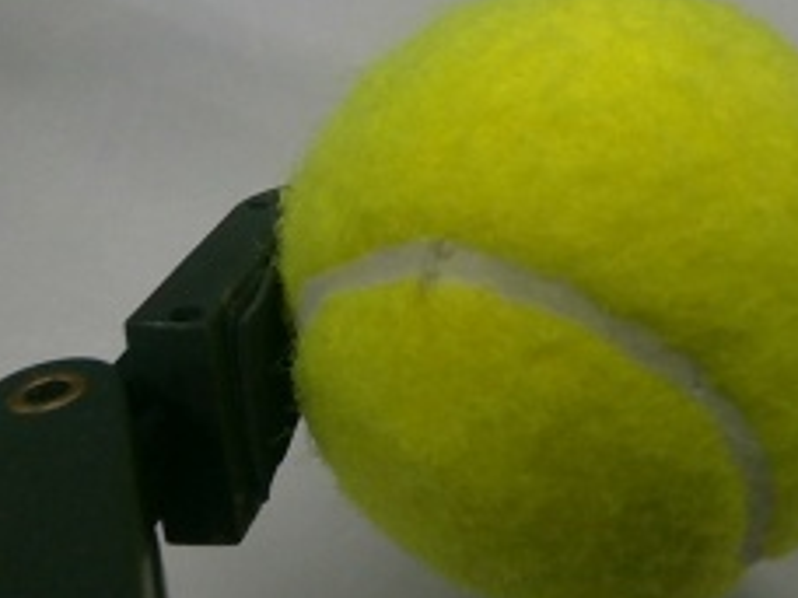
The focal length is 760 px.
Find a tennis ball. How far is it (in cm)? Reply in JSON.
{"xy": [600, 257], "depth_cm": 4.9}
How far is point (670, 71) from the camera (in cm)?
5.4
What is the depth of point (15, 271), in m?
0.17
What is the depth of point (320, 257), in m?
0.06
